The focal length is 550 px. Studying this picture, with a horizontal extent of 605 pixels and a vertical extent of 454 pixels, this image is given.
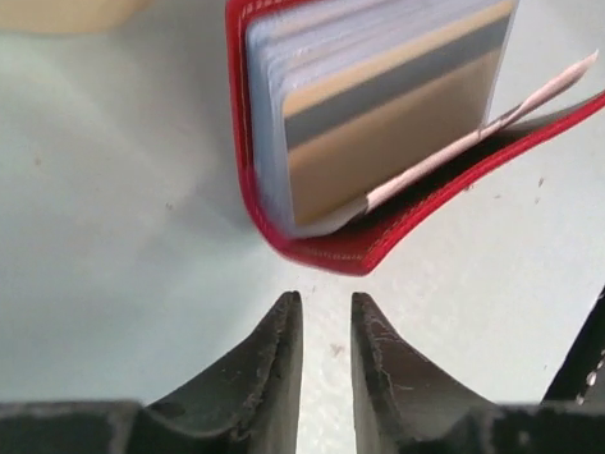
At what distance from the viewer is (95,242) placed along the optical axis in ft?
0.57

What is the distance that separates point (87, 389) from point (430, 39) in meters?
0.14

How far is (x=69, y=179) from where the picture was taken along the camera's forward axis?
174mm

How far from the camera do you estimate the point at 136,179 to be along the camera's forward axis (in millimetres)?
180

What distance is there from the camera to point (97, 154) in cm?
17.7

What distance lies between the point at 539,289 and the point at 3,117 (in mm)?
208

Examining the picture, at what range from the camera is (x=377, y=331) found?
110mm

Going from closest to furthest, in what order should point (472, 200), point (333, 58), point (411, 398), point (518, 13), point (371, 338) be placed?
point (411, 398) < point (371, 338) < point (333, 58) < point (472, 200) < point (518, 13)

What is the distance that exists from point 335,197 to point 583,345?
0.14 metres

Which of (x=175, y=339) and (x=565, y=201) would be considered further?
(x=565, y=201)

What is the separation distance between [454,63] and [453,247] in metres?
0.08

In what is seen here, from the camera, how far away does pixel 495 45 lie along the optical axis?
0.584 feet

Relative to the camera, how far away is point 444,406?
0.07 m

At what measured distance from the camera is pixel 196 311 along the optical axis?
181mm

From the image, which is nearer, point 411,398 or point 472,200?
point 411,398

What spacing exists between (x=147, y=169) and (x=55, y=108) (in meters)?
0.03

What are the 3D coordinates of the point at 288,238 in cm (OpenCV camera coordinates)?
(-0.4, 0.4, 17.2)

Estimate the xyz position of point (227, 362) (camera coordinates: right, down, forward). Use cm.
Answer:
(-1.3, 2.4, 9.6)

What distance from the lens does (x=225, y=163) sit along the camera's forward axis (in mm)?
190

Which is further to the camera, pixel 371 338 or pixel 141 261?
pixel 141 261

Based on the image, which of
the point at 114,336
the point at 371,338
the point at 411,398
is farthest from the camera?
the point at 114,336

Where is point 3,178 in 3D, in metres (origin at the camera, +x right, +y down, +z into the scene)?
(-0.089, -0.014, 0.168)

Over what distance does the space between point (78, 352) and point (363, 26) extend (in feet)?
0.41
